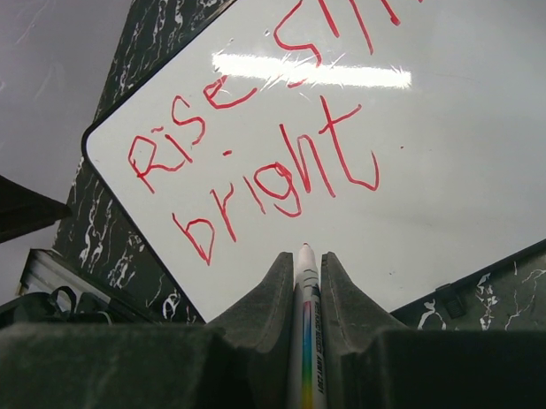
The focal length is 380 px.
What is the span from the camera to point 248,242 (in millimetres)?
359

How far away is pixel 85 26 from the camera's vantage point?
79.5 centimetres

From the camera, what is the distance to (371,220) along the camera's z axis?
31.6 cm

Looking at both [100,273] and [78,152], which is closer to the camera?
[100,273]

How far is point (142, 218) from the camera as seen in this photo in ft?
1.28

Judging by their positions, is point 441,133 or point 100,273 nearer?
point 441,133

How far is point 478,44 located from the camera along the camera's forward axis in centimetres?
25.9

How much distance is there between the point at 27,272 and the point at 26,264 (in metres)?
0.02

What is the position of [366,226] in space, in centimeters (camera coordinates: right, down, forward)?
(8.0, 1.9, 31.8)

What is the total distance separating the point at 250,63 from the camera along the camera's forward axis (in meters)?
0.32

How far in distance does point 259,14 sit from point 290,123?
0.09 m

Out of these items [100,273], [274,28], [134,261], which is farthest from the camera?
[100,273]

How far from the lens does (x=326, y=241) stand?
333 millimetres

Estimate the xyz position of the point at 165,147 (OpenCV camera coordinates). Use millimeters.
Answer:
(-96, -52, 362)

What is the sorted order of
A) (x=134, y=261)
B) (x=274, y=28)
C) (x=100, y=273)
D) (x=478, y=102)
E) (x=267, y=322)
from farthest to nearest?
(x=100, y=273)
(x=134, y=261)
(x=274, y=28)
(x=478, y=102)
(x=267, y=322)

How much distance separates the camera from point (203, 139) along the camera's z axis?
0.35 metres

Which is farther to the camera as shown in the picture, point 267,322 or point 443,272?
point 443,272

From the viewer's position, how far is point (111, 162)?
1.263 ft

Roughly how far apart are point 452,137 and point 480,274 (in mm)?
115

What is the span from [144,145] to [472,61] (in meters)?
0.29

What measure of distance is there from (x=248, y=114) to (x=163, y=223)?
0.14m

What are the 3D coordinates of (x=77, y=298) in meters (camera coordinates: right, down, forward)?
(-0.334, 0.162, 0.691)

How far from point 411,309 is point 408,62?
222 millimetres
